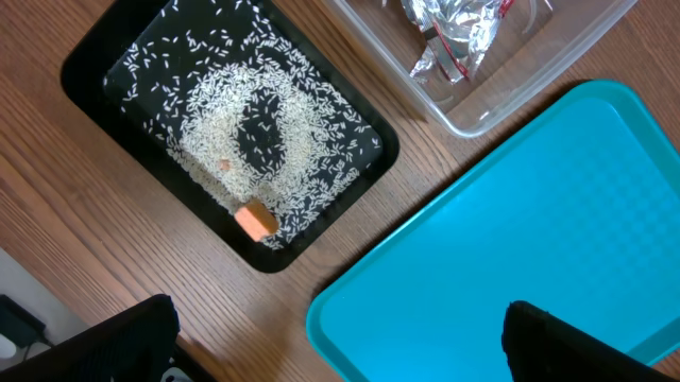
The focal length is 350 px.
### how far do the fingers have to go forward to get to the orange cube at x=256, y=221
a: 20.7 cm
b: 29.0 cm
a

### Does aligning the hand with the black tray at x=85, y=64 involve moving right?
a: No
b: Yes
a

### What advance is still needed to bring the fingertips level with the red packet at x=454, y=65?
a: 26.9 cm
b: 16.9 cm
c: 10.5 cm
a

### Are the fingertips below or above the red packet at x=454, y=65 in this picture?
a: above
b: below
b

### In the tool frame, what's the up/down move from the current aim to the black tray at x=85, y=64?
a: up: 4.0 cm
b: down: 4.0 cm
a

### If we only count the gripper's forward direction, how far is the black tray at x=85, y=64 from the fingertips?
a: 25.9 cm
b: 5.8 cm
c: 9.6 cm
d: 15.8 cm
a

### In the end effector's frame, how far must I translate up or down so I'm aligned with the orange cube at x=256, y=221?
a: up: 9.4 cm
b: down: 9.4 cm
b

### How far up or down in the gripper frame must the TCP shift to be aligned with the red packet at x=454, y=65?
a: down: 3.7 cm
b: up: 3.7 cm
b

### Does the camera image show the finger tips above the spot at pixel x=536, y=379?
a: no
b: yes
b

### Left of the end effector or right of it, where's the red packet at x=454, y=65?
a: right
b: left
a

